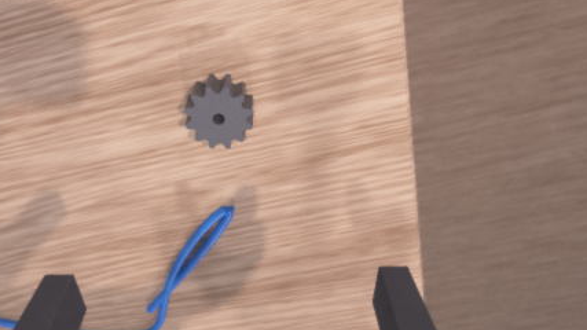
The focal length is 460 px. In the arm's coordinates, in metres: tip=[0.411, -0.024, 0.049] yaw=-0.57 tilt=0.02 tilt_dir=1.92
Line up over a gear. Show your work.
Gear: at (219, 103)
Where the gripper would land: (242, 111)
Gap right in the picture ≈ -0.010 m
Gap up in the picture ≈ 0.004 m
Picture right, in the arm's axes = (cos(yaw), sin(yaw)) = (cos(-0.57), sin(-0.57)) = (0.842, -0.540)
Picture up, in the arm's axes = (-sin(yaw), cos(yaw)) = (0.540, 0.842)
Move = gap right * picture right + gap up * picture up = -0.010 * (0.842, -0.540) + 0.004 * (0.540, 0.842) = (-0.006, 0.009) m
New position = tip + move = (0.411, -0.024) + (-0.006, 0.009) = (0.405, -0.015) m
Length of the move = sqrt((-0.006)^2 + 0.009^2) = 0.011 m
Already lined up (within 0.02 m)? 0.011 < 0.02, so yes
